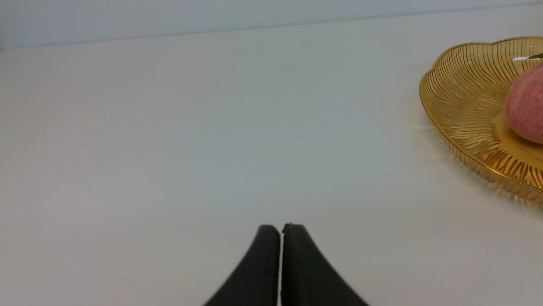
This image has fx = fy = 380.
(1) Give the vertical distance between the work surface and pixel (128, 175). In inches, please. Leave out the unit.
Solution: 0.0
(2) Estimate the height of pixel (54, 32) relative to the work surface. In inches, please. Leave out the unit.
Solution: 0.7
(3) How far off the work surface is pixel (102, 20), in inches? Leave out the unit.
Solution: 1.1
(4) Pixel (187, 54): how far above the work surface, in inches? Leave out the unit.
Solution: 0.0
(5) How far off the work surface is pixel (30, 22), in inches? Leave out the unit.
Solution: 1.4
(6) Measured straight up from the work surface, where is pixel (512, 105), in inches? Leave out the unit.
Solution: 1.5
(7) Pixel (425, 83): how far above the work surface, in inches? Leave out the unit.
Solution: 1.4
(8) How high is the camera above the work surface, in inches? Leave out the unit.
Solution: 9.3
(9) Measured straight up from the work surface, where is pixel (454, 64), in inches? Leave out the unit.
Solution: 1.3
